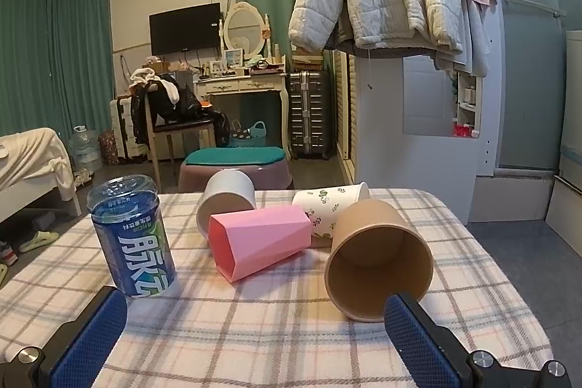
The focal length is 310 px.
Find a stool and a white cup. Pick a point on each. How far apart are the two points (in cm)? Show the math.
Stool: pixel (263, 165), depth ≈ 84.7 cm
White cup: pixel (230, 190), depth ≈ 34.7 cm
Gap across the image ≈ 9.7 cm
Depth gap = 84.7 - 34.7 = 50.0 cm
Distance = √(gap across the image² + depth gap²) = √(9.7² + 50.0²) = 50.9 cm
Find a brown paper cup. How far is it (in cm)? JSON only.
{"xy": [378, 258], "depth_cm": 28.4}
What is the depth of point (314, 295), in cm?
27.2
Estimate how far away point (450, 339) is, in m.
0.070
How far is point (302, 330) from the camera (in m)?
0.233
